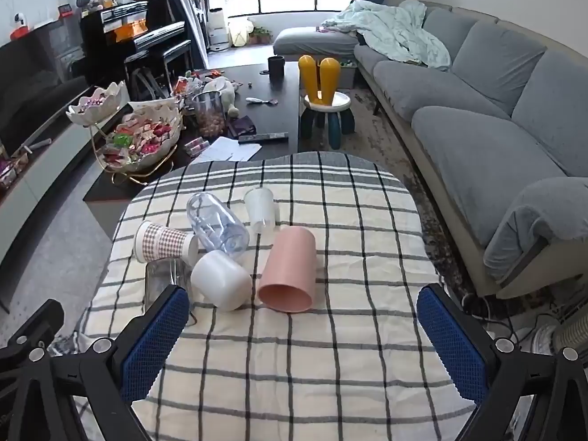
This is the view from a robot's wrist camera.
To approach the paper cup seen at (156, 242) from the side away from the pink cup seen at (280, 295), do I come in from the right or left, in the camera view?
left
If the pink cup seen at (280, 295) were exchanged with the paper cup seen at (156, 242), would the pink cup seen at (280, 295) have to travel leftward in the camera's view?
yes
